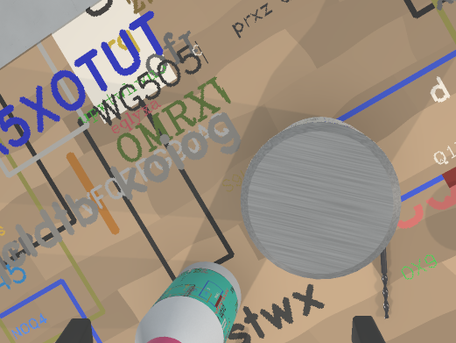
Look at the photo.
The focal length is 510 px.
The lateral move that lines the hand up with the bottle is 0.025 meters to the left.
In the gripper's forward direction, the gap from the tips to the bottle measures 0.092 meters.
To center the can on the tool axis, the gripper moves 0.041 meters to the right and 0.015 meters up.
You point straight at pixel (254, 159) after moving 0.011 meters to the right and 0.031 meters up.
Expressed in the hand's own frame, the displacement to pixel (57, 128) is 0.127 meters to the left, 0.015 meters up and 0.212 meters forward.
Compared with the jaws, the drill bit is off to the right.
